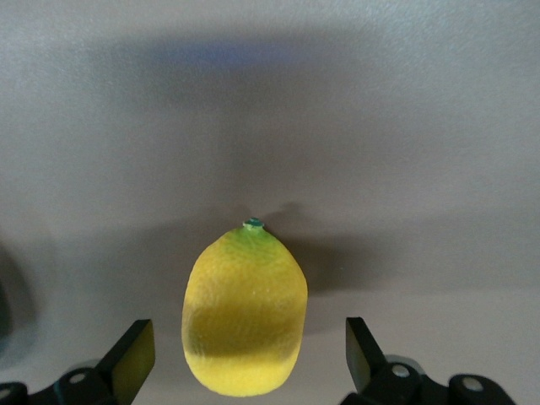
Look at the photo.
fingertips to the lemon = 2.1 cm
